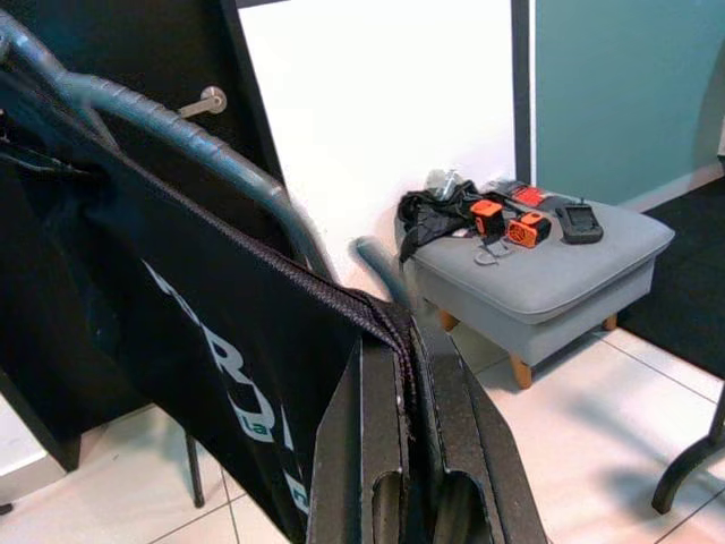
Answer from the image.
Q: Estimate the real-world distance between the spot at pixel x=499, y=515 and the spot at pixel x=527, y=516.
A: Around 6mm.
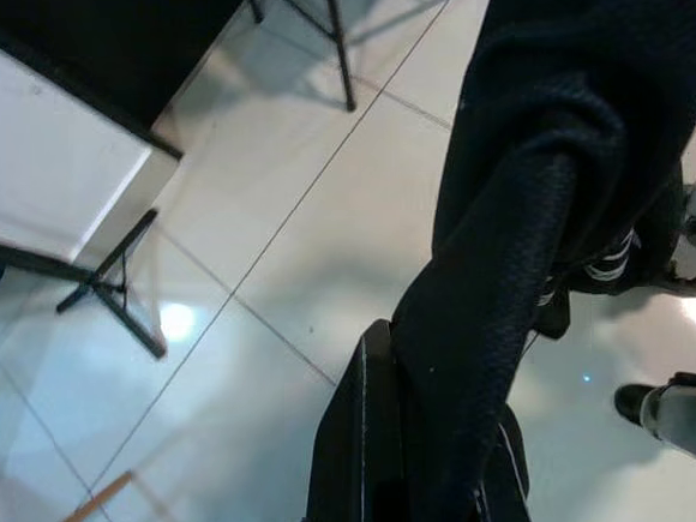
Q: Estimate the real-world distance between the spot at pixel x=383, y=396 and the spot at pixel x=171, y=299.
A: Around 1082mm.
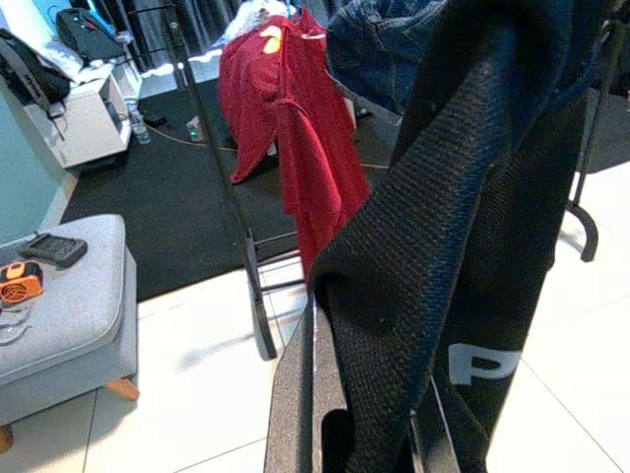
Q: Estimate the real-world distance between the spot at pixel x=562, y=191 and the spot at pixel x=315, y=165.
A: Around 764mm.
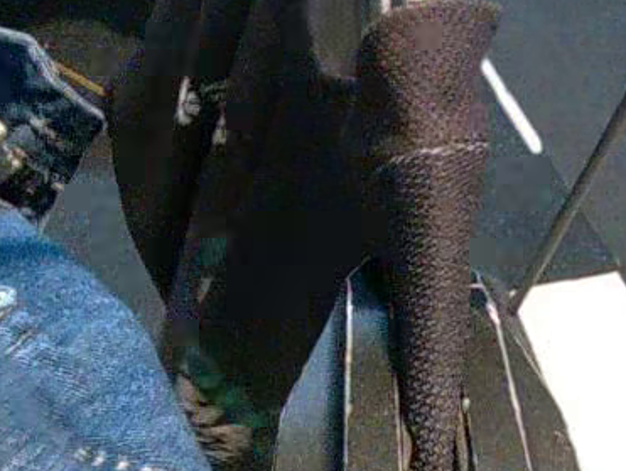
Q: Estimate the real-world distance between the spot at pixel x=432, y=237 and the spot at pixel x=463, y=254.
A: Around 5mm.
